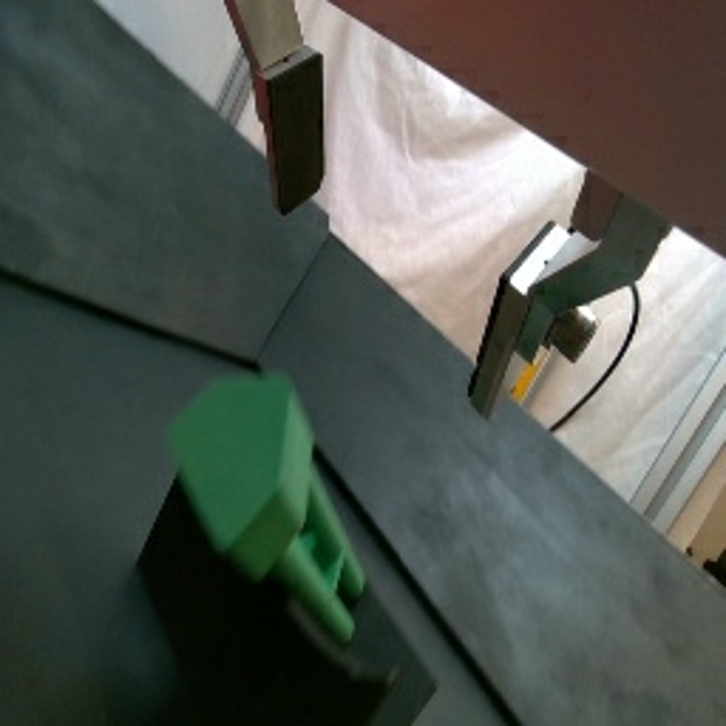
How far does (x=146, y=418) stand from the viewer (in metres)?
0.308

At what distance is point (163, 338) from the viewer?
1.377 feet

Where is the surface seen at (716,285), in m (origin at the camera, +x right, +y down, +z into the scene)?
(0.400, -0.067, 0.486)

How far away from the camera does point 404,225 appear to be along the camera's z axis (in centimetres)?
69.6

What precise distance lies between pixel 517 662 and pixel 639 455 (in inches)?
10.55

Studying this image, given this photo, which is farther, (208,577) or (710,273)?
(710,273)

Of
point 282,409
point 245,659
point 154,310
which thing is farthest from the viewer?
point 154,310

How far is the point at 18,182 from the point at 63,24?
0.117 metres

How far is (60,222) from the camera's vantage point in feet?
1.126

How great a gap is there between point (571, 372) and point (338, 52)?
0.614 m

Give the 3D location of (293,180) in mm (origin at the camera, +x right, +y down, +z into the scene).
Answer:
(-19, -43, 138)

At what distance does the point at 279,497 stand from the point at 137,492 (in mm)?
164

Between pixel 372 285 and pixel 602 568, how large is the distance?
352 mm

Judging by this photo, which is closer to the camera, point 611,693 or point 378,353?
point 611,693

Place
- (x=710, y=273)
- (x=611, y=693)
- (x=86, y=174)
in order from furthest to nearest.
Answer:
(x=710, y=273), (x=86, y=174), (x=611, y=693)

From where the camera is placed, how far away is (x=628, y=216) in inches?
3.58

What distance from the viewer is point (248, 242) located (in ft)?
1.691

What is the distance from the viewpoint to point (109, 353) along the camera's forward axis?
0.339 m

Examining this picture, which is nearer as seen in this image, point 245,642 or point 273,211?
point 245,642

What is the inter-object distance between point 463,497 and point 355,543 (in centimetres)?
11.0

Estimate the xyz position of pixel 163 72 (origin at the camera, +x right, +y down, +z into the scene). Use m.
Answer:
(-0.190, -0.219, 0.437)

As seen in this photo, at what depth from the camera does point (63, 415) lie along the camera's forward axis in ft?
0.839

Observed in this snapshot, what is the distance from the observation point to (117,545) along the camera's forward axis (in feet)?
0.707
